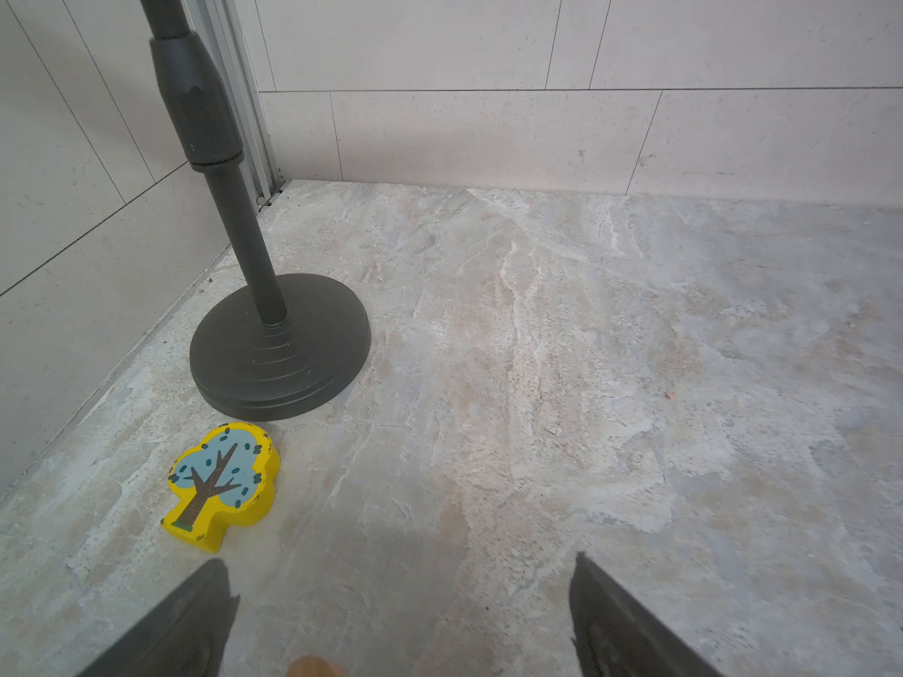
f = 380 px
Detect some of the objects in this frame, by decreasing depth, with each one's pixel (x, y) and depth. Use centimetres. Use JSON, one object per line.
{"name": "black round base stand", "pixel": [246, 368], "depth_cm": 22.2}
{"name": "yellow tree toy block", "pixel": [228, 479], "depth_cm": 17.9}

